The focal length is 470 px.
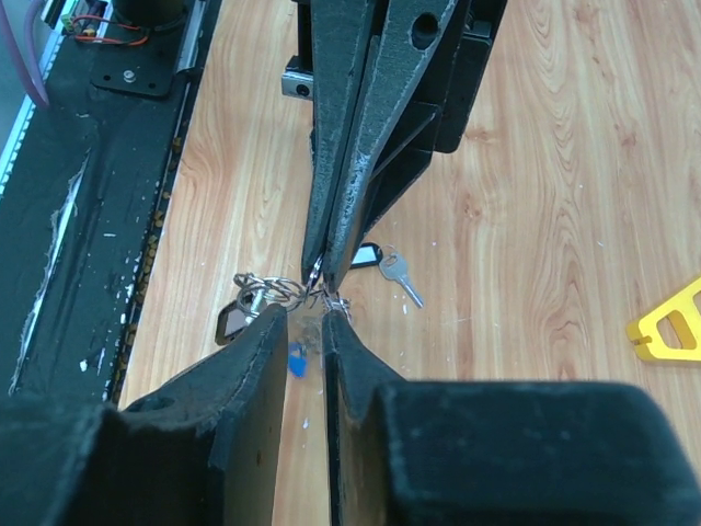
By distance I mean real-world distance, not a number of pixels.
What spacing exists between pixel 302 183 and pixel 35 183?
223mm

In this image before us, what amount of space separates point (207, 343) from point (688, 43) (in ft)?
2.287

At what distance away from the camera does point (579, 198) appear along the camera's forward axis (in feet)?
1.614

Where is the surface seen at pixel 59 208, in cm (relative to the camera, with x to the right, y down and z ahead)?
(-23.7, -4.4, 36.6)

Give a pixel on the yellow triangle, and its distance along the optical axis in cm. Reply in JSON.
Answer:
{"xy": [700, 320], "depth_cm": 45.0}

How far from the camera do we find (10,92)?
1.288 ft

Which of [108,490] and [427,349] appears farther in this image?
[427,349]

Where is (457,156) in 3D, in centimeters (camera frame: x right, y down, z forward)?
(10.6, -10.7, 47.7)

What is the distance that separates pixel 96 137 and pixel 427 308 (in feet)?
1.064

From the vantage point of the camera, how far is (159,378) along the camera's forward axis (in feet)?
1.123

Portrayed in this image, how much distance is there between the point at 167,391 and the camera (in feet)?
0.269

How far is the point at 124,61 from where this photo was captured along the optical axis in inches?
16.66

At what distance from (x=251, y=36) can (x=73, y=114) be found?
19.2 cm

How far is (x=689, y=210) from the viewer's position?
0.519 meters

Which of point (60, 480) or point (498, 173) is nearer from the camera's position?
point (60, 480)

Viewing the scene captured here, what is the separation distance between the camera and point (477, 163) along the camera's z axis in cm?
48.0

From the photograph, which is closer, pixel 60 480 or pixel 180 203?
pixel 60 480

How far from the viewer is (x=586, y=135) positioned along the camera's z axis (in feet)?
1.728
